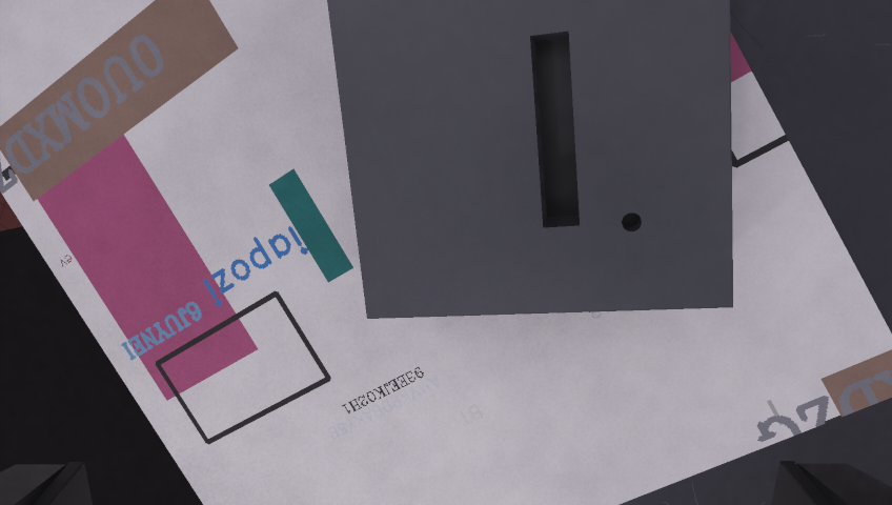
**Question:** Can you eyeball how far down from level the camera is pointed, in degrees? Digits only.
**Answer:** 73

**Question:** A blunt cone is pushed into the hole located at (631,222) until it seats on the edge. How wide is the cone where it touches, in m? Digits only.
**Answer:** 0.006

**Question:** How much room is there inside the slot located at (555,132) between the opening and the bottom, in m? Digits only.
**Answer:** 0.021

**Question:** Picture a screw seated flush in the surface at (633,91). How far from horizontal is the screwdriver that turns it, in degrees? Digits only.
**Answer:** 90

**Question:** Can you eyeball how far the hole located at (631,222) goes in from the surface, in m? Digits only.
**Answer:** 0.008

